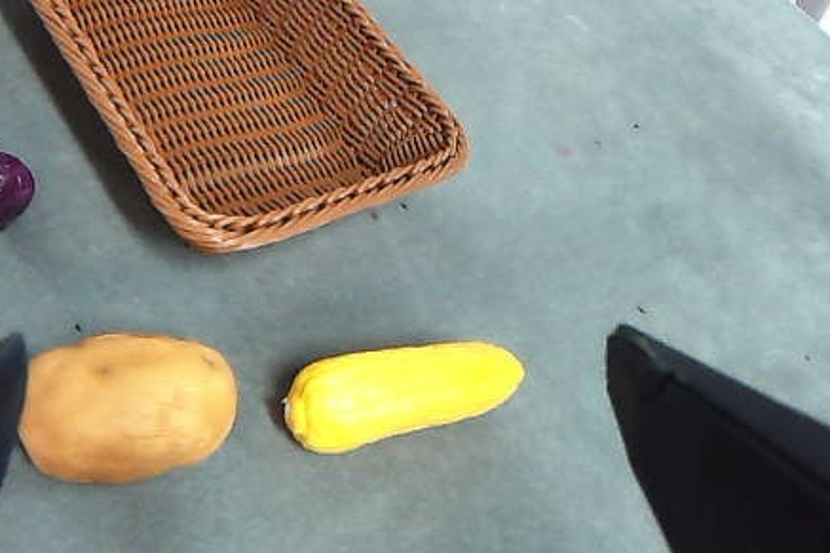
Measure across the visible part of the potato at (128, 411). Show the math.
Actual span ~ 5.9 cm
Opposite edges: (128, 333), (128, 481)
Apparent span = 481 - 333 = 148 px
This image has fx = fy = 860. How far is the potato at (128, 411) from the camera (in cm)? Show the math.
Distance = focal length * actual span / apparent span = 860 * 5.9 / 148 = 34.3 cm
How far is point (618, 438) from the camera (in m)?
0.483
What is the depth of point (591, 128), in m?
0.666
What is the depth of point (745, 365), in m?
0.555
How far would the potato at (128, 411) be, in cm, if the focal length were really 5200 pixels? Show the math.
Distance = focal length * actual span / apparent span = 5200 * 5.9 / 148 = 207.3 cm
